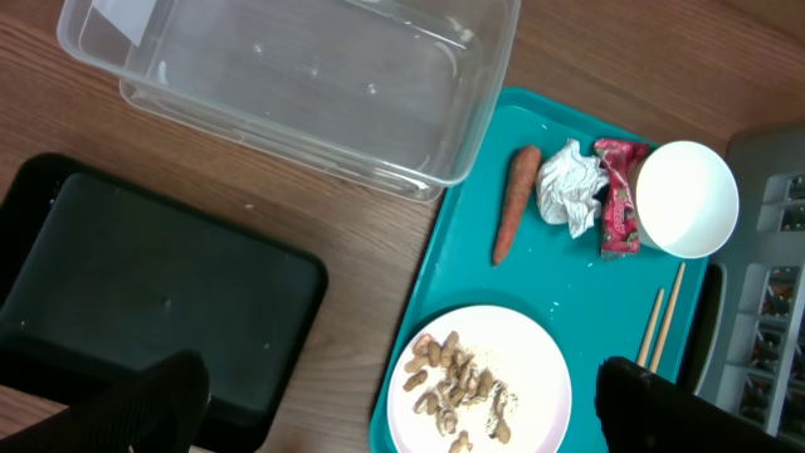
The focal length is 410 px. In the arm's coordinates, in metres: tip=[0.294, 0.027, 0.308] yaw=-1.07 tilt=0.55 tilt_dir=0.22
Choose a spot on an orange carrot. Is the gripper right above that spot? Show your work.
Orange carrot: at (526, 161)
Spot straight below the gripper: (348, 282)
Offset right in the image: about 0.173 m
Offset up in the image: about 0.123 m
Image right, in the arm's axes = (cos(yaw), sin(yaw)) = (cos(-1.07), sin(-1.07)) = (0.480, -0.877)
Image up, in the arm's axes = (-sin(yaw), cos(yaw)) = (0.877, 0.480)
Move = offset right * image right + offset up * image up = 0.173 * (0.480, -0.877) + 0.123 * (0.877, 0.480) = (0.191, -0.093) m
New position = tip + move = (0.294, 0.027) + (0.191, -0.093) = (0.485, -0.066) m
Length of the move = sqrt(0.191^2 + (-0.093)^2) = 0.212 m
Lined up (within 0.02 m)? 0.212 >= 0.02, so no
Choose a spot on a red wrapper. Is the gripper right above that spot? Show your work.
Red wrapper: at (621, 152)
Spot straight below the gripper: (348, 282)
Offset right in the image: about 0.280 m
Offset up in the image: about 0.137 m
Image right, in the arm's axes = (cos(yaw), sin(yaw)) = (cos(-1.07), sin(-1.07)) = (0.480, -0.877)
Image up, in the arm's axes = (-sin(yaw), cos(yaw)) = (0.877, 0.480)
Move = offset right * image right + offset up * image up = 0.280 * (0.480, -0.877) + 0.137 * (0.877, 0.480) = (0.255, -0.180) m
New position = tip + move = (0.294, 0.027) + (0.255, -0.180) = (0.549, -0.153) m
Length of the move = sqrt(0.255^2 + (-0.180)^2) = 0.312 m
Lined up (within 0.02 m)? 0.312 >= 0.02, so no
